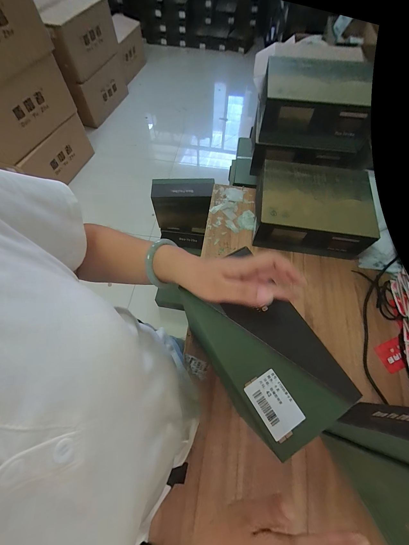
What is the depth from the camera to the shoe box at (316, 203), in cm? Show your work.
Edges: (254, 212), (376, 212)
Actual size parallel to the image plane ≈ 39.1 cm
Apparent size = 376 − 254 = 122 px
Focal length ≈ 230 px
Distance = focal length × actual size ÷ apparent size = 230 × 39.1 ÷ 122 = 73.7 cm
